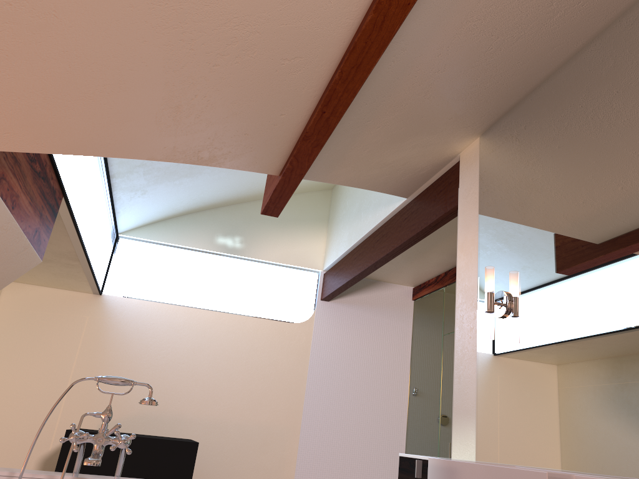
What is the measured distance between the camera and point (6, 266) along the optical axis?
7.95 ft

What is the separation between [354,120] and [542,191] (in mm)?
858

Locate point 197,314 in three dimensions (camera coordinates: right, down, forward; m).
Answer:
(-1.16, 0.50, 5.24)

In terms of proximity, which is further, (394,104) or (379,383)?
(379,383)

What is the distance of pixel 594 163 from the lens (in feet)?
6.82

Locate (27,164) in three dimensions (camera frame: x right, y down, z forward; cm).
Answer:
(-113, -38, 214)

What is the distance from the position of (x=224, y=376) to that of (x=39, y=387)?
1554 millimetres

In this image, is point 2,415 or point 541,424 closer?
point 541,424

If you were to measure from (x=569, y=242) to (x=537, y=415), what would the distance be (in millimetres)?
667

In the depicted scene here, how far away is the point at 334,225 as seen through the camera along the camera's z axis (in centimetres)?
568

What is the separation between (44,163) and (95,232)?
1999 mm

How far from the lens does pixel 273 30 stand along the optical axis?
1.61 metres

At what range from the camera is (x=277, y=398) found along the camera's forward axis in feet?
17.1

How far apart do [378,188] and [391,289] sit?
102 inches

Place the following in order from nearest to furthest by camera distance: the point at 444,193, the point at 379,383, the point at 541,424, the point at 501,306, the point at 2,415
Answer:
the point at 541,424
the point at 501,306
the point at 444,193
the point at 2,415
the point at 379,383

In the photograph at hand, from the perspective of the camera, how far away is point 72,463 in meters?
3.62

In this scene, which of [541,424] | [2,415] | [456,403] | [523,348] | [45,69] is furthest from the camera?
[2,415]

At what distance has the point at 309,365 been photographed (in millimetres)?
5396

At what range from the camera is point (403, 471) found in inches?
88.9

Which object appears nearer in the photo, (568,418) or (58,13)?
(58,13)

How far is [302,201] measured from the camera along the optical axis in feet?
19.5

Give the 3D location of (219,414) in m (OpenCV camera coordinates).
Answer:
(-0.91, 1.39, 5.04)

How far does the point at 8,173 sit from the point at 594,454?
2209 mm
